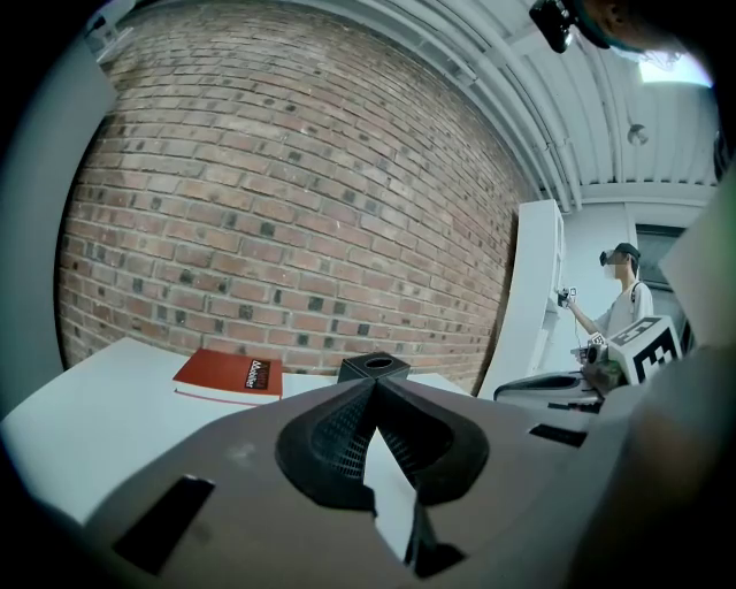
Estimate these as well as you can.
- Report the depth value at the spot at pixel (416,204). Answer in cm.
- about 60.6 cm
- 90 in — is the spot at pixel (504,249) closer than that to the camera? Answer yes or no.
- yes
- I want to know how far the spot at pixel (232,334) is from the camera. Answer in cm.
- about 40.1 cm
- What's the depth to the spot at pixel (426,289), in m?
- about 0.681 m
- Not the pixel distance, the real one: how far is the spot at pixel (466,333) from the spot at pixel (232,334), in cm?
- about 101.5 cm
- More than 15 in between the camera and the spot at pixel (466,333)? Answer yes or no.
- yes
